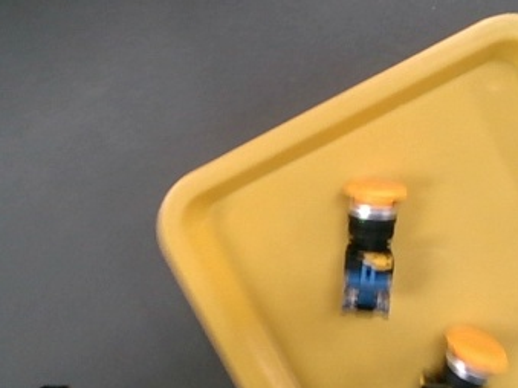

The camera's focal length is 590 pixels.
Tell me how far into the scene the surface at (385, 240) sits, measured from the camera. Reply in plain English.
Approximately 348 mm.
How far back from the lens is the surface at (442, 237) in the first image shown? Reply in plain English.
The depth is 373 mm.
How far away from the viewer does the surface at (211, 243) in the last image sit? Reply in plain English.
Around 395 mm.
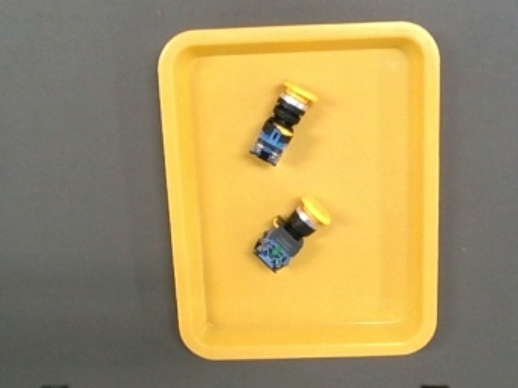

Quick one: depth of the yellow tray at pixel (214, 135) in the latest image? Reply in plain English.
The depth is 598 mm.
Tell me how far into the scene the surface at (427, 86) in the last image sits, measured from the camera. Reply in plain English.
552 mm from the camera.
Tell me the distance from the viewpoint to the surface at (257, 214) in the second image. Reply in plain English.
It's 611 mm away.
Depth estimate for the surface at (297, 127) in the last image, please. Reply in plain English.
Estimated at 591 mm.
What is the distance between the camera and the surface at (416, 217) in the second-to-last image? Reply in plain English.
374 mm or so.
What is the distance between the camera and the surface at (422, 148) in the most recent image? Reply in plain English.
The depth is 571 mm.
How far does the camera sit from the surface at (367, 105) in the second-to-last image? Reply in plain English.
The surface at (367, 105) in the second-to-last image sits about 346 mm away.
